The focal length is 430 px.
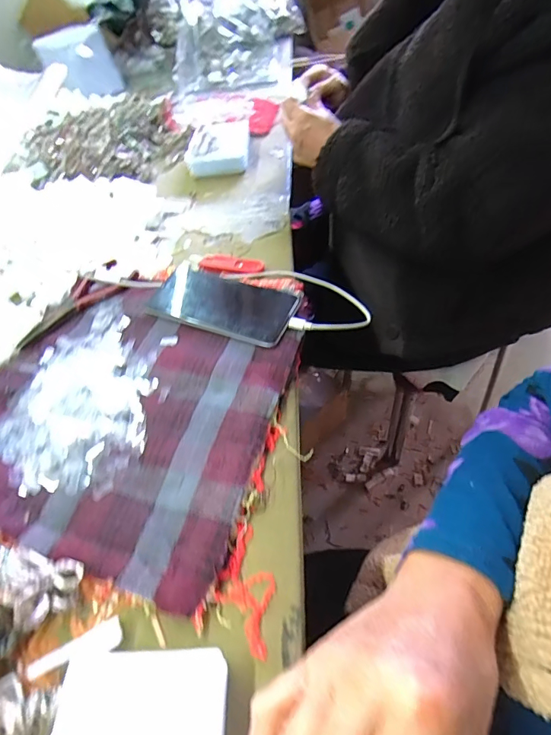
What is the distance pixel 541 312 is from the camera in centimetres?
65.1

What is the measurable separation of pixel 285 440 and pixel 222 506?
8.0cm

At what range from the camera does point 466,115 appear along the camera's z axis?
460mm

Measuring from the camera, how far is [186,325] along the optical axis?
455 millimetres

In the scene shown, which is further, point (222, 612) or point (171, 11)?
point (171, 11)

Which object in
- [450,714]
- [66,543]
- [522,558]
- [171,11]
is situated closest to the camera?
[450,714]

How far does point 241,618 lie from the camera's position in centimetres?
29.1

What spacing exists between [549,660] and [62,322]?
49.6 centimetres

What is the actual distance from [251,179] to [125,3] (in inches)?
30.67

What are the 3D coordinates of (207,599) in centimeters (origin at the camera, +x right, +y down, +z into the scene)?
(-4.6, 15.8, 29.4)

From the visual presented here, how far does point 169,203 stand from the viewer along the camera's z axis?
0.652 meters

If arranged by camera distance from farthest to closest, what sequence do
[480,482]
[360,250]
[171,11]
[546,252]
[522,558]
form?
[171,11] → [360,250] → [546,252] → [480,482] → [522,558]

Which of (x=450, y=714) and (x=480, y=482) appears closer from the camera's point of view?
(x=450, y=714)

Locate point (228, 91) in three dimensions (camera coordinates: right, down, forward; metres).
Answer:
(-0.109, -0.644, 1.007)

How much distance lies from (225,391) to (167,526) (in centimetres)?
12.6

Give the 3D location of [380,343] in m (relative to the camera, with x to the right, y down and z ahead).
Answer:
(0.179, -0.041, 0.732)

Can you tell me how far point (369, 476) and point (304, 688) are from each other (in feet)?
3.227

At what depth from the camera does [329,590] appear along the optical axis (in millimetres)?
994

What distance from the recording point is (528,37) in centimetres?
39.6

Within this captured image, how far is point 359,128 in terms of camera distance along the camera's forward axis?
0.561 metres

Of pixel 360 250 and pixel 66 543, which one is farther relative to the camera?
pixel 360 250

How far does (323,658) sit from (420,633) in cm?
4.6

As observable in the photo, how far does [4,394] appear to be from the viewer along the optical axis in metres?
0.415
